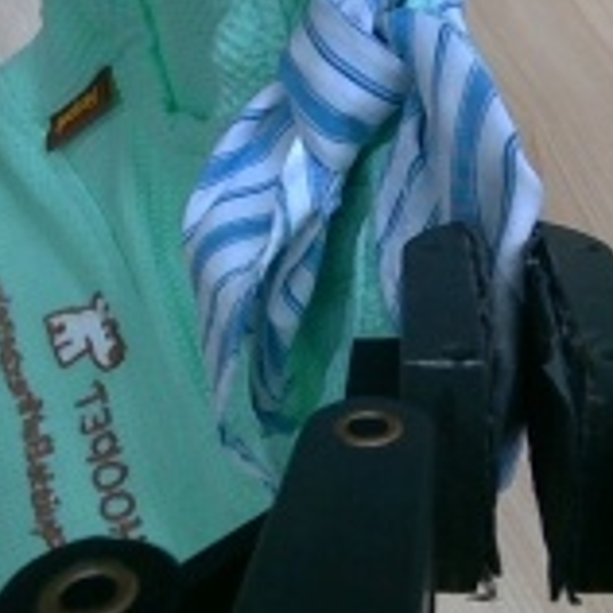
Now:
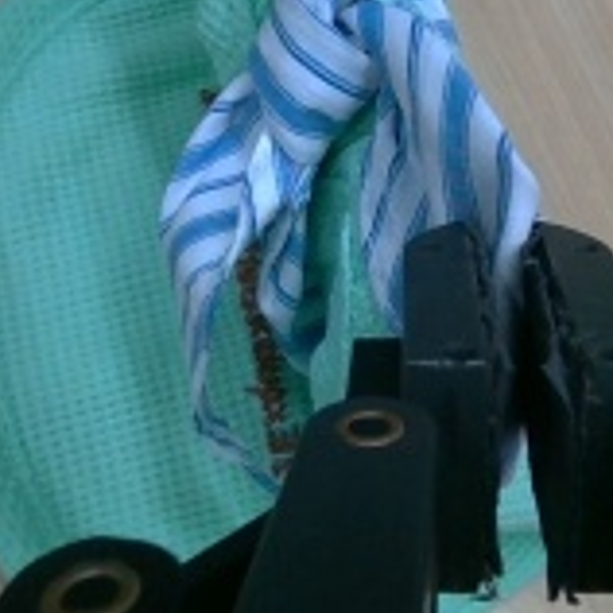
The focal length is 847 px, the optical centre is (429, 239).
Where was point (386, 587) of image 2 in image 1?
on the gripper
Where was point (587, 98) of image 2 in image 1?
hidden
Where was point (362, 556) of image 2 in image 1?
on the gripper
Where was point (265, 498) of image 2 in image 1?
out of view
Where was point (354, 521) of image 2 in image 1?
on the gripper
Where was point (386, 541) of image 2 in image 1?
on the gripper
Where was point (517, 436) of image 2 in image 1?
on the gripper
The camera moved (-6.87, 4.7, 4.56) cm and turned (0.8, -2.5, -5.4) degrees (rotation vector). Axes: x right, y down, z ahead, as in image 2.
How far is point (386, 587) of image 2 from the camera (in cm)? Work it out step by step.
Match in image 1: it moves with the camera, so can't triangulate
Depth by eye ≈ 5.3 cm
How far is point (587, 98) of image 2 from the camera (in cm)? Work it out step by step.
Match in image 1: hidden, so can't triangulate
Depth by eye ≈ 23.4 cm
